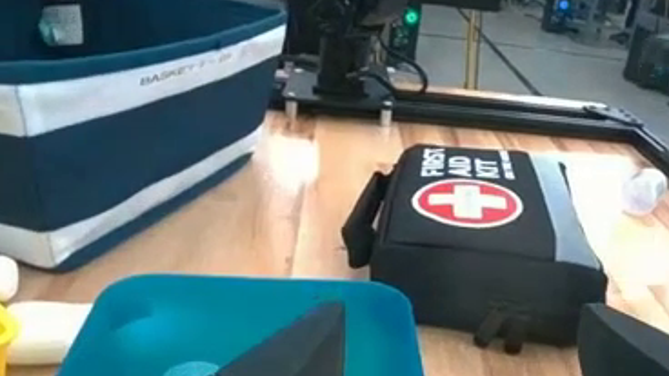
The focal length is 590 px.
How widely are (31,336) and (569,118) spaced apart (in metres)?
0.618

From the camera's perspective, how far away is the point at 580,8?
18.171 ft

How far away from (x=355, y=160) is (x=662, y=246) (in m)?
0.285

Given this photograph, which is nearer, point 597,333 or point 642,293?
point 597,333

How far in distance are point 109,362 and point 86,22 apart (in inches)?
18.75

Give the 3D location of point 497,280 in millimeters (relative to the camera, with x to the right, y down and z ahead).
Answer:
(89, 51, 313)

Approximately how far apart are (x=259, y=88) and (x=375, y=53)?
0.244 m

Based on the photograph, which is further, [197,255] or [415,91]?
[415,91]

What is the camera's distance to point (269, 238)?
0.428 meters

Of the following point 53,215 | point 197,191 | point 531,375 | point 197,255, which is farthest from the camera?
point 197,191

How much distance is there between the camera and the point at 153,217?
435mm

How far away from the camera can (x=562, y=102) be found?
0.771 meters

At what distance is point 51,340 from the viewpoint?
0.299 meters

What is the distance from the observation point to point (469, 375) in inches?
12.15

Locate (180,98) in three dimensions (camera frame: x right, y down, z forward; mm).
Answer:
(-98, -58, 408)

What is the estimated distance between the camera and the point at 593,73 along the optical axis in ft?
15.407

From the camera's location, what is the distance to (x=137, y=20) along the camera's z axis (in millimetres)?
610

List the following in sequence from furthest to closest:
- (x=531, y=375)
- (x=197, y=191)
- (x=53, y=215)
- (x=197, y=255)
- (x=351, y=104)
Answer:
(x=351, y=104)
(x=197, y=191)
(x=197, y=255)
(x=53, y=215)
(x=531, y=375)

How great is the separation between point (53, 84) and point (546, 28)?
6.174m

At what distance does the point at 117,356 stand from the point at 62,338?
2.37 inches

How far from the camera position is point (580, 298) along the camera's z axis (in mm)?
307

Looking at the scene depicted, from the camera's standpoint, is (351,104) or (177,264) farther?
(351,104)

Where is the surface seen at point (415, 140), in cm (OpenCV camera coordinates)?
(8.9, -5.1, 63.9)
